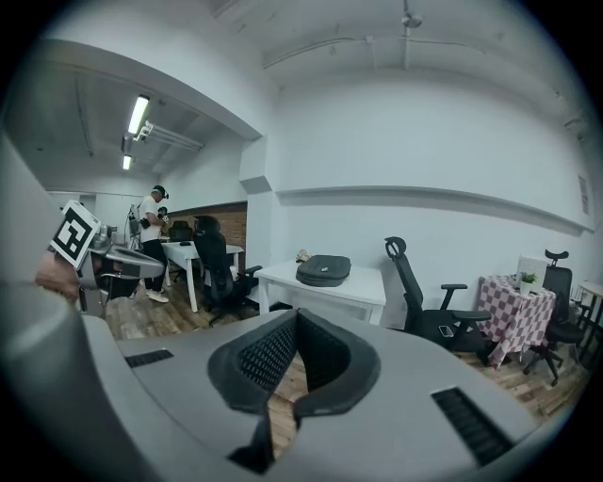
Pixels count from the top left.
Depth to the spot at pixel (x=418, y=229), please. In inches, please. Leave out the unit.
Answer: 44.2
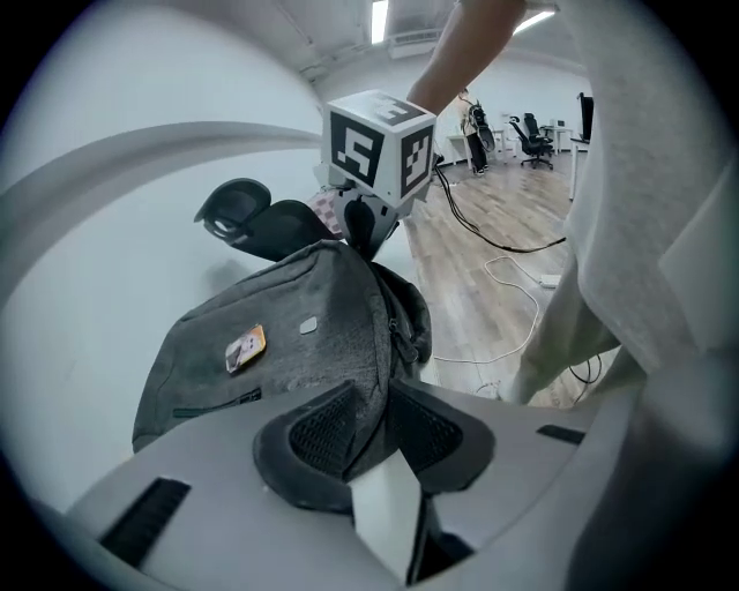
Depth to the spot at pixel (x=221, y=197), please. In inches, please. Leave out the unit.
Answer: 14.5
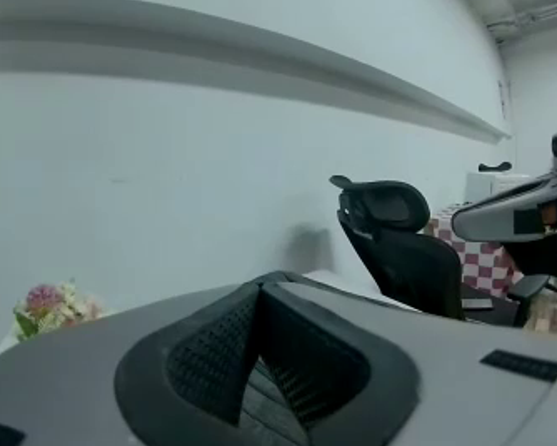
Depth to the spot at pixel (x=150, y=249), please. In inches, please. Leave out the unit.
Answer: 27.2
